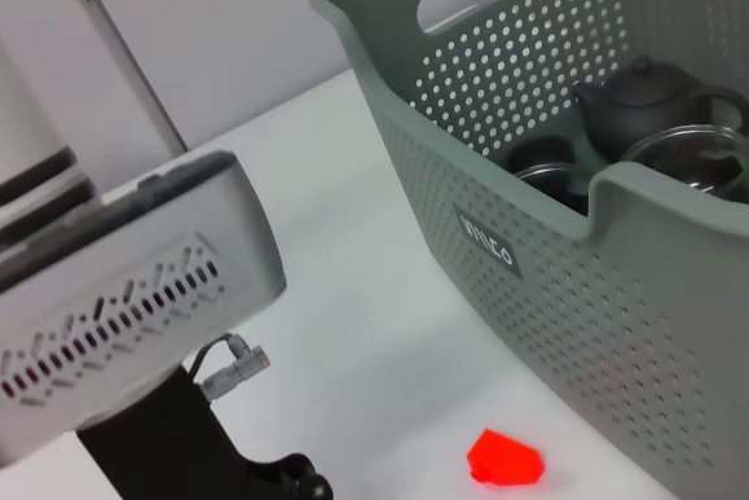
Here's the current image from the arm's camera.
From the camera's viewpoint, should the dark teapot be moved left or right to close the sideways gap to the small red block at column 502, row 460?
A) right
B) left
B
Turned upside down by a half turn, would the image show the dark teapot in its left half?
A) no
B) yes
B
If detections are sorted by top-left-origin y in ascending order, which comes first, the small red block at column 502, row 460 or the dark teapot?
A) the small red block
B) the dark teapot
B
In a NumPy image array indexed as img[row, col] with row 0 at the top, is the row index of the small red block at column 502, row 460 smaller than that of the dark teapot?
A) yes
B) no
B
